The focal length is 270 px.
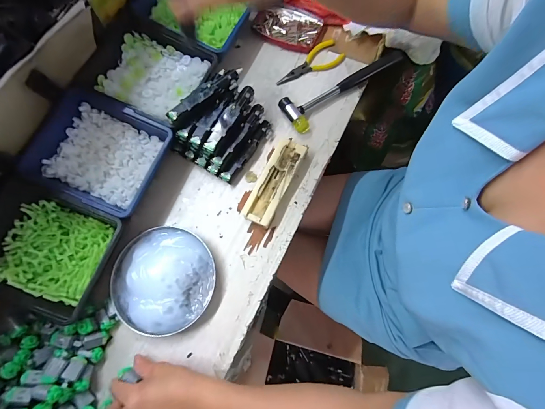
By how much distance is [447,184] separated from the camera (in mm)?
266

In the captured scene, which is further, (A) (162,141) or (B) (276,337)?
(B) (276,337)

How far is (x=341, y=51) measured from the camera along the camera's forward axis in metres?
0.501

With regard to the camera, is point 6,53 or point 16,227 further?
point 16,227

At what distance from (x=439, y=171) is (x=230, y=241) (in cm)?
28.3

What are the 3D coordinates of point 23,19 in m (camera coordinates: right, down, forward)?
(-0.301, -0.223, 0.330)

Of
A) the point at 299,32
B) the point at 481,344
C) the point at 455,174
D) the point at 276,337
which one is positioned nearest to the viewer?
the point at 481,344

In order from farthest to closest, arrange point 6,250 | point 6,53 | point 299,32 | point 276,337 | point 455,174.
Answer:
point 276,337 > point 299,32 > point 6,250 > point 6,53 > point 455,174

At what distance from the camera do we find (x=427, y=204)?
28.2 cm

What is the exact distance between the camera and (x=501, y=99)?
0.722 ft

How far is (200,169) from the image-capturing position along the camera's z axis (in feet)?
1.434

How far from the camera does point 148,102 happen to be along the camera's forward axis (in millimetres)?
438

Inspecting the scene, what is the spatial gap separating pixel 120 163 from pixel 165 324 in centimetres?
24.3

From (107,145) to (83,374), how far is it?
0.316 metres

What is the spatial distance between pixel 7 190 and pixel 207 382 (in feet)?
1.178

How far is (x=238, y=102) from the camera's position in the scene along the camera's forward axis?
1.357 feet

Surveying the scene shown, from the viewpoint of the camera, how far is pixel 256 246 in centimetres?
40.7

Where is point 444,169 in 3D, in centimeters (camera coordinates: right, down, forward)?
(16.9, -3.5, 26.8)

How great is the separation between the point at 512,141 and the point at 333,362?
725 millimetres

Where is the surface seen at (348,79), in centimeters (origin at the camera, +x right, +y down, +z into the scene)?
(12.8, -21.2, 46.2)

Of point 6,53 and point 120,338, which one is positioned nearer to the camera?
point 6,53

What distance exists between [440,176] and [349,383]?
68.4 cm

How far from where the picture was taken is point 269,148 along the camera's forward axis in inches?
17.80
